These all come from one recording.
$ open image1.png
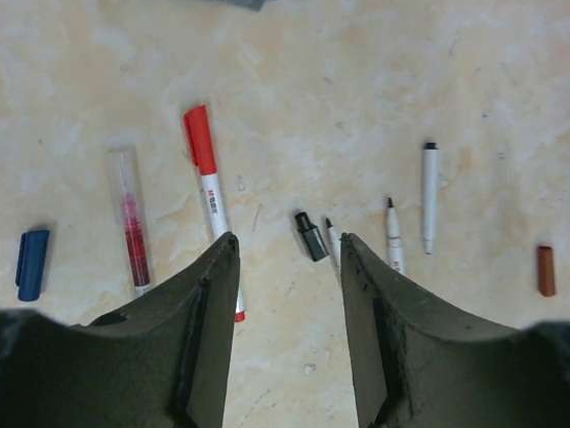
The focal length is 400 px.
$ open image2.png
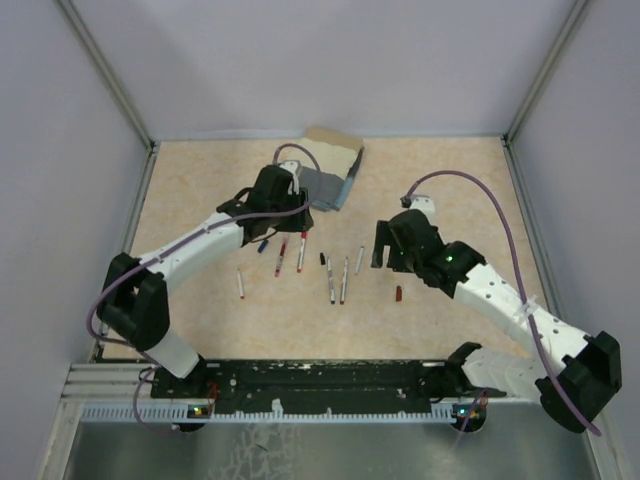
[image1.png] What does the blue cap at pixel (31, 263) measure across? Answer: Probably around 1.4 centimeters.
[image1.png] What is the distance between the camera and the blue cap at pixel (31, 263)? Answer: Somewhere near 22.6 centimeters.
